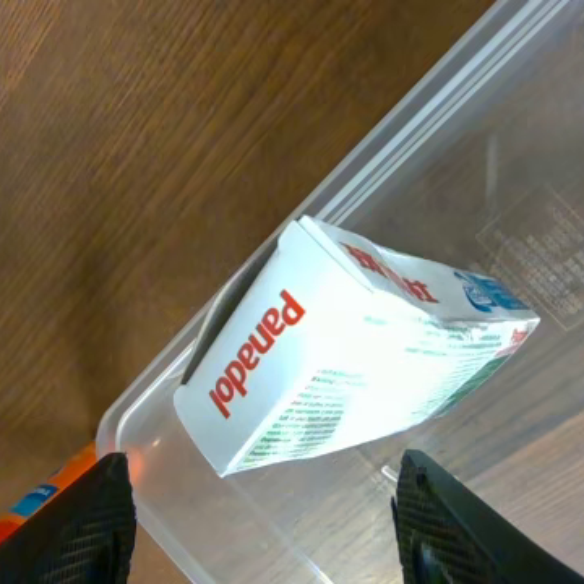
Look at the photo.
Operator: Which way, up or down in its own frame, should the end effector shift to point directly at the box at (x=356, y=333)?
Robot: up
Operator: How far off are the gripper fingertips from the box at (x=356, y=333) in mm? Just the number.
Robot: 31
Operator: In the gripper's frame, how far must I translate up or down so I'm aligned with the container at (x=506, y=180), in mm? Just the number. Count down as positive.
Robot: -25
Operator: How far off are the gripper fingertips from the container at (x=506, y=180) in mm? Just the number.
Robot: 149
